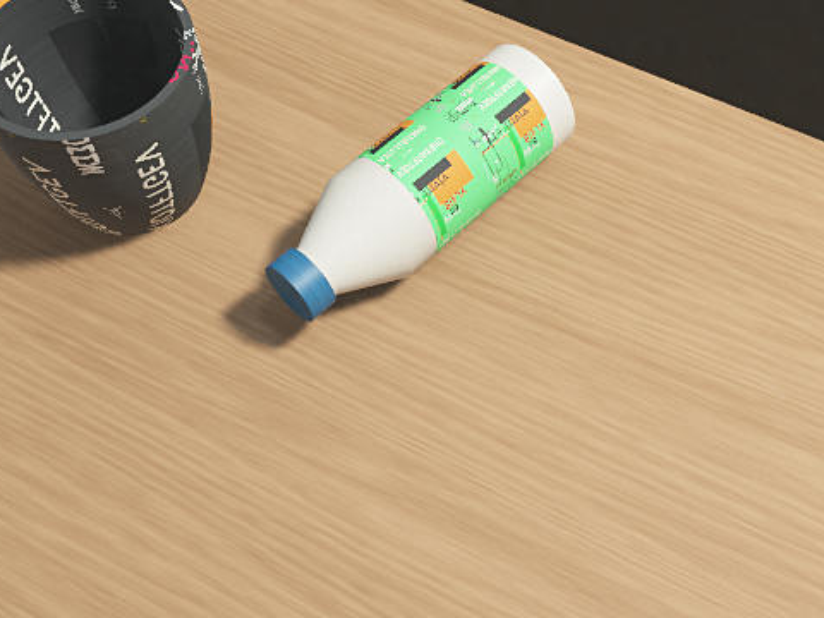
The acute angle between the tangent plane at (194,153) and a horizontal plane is 82 degrees.
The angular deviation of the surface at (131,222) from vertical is 17 degrees.
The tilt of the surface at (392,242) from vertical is 32 degrees.
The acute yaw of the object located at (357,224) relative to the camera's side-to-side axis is 44 degrees.
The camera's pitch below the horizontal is 61 degrees.
